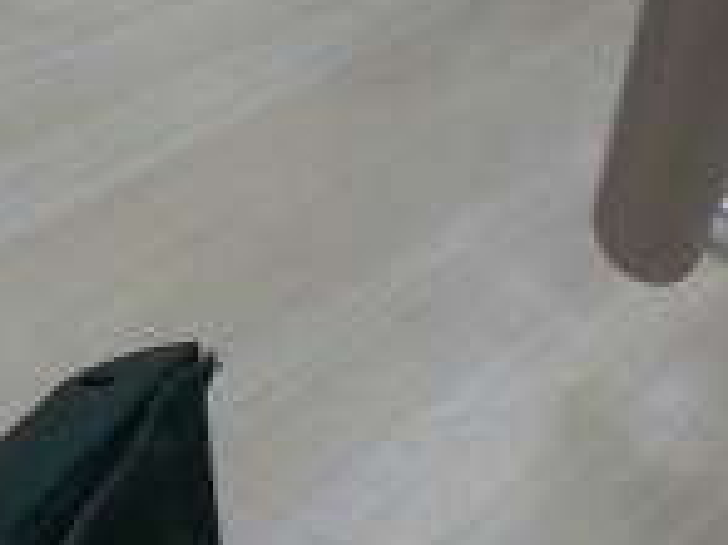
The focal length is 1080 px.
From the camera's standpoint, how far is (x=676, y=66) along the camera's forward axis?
0.128 m

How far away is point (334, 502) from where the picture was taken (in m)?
0.153

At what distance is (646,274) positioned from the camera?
0.493ft

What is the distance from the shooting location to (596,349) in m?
0.171

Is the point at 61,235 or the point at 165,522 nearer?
the point at 165,522

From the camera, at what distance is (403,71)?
0.722 ft

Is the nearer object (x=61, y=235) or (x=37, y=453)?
(x=37, y=453)

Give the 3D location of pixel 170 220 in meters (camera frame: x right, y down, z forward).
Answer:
(-0.032, -0.009, 0.191)

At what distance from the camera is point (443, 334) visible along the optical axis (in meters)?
0.174

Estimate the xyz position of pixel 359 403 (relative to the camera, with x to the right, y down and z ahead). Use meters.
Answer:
(0.000, 0.020, 0.164)

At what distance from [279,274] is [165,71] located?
59 millimetres

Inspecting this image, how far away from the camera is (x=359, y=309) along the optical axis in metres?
0.177

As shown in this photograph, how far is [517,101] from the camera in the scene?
21.4 centimetres

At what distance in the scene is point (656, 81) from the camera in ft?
0.431

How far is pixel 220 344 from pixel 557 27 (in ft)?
0.356

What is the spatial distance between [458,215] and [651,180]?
0.057 meters

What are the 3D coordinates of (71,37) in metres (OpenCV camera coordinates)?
(-0.057, -0.047, 0.226)

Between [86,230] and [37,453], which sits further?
[86,230]
